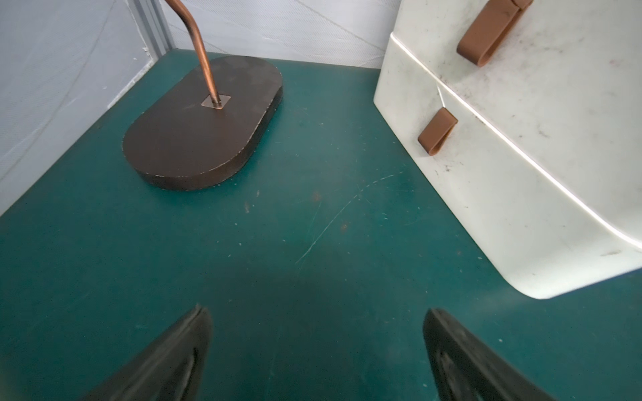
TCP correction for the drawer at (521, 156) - Right 5.1 inches; up 1.7 inches.
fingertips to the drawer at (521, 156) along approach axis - 3.0 inches.
